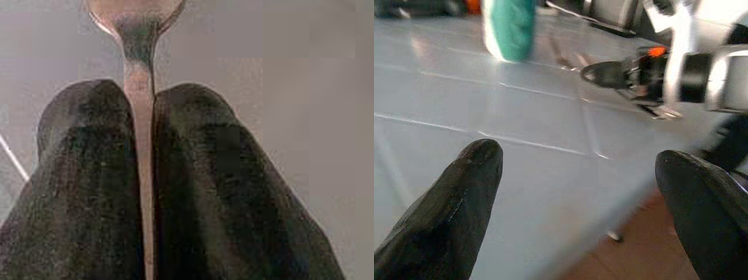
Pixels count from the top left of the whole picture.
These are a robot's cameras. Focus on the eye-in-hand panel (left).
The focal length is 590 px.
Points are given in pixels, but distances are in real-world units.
what is distance between the spot at <129, 83> and the spot at <214, 136>
34 millimeters

Could you estimate how far the spot at <104, 163> is from the camera?
71 millimeters

Does the spot at <170, 149> sit beyond the 140 millimeters mark from the camera? Answer yes or no.
no

